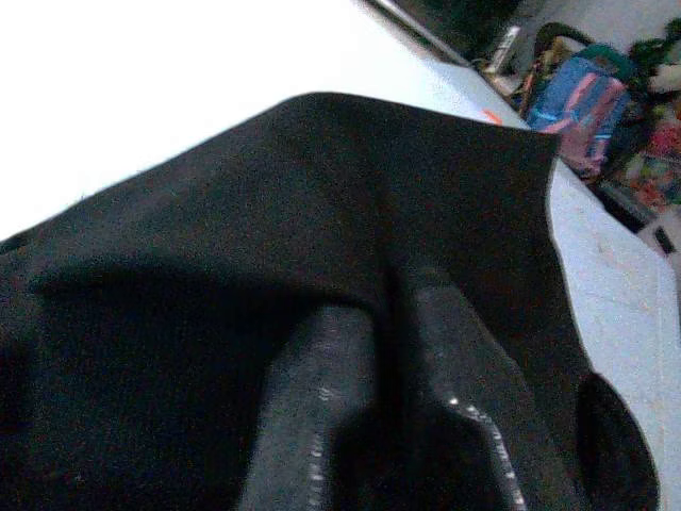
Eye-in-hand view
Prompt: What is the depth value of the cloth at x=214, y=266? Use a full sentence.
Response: The distance from the camera to the cloth at x=214, y=266 is 2.8 inches.

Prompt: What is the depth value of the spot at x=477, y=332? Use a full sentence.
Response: The distance from the camera to the spot at x=477, y=332 is 2.6 inches.

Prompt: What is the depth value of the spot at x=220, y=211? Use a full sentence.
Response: The distance from the camera to the spot at x=220, y=211 is 3.2 inches.

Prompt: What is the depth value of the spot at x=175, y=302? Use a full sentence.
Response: The distance from the camera to the spot at x=175, y=302 is 3.0 inches.

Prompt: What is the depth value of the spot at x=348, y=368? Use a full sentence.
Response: The distance from the camera to the spot at x=348, y=368 is 2.4 inches.

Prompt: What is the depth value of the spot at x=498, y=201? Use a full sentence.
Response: The distance from the camera to the spot at x=498, y=201 is 4.8 inches.

